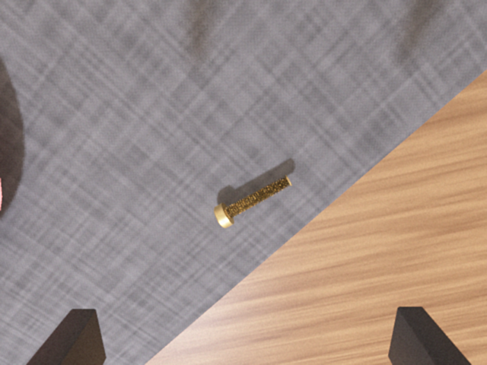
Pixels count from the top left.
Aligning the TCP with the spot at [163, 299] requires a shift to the left.
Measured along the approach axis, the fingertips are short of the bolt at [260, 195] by 9.1 cm.
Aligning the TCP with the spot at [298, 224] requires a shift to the right.
